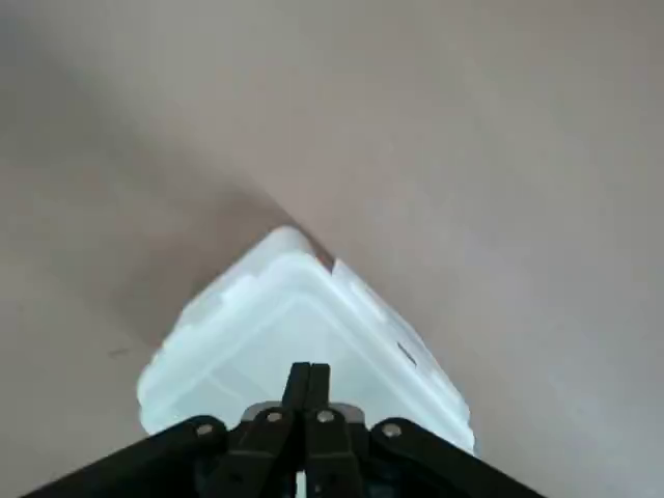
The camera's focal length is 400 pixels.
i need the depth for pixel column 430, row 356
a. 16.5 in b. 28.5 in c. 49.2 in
a. 16.5 in
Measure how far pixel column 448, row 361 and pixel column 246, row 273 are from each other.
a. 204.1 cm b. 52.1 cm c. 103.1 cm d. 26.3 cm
d. 26.3 cm
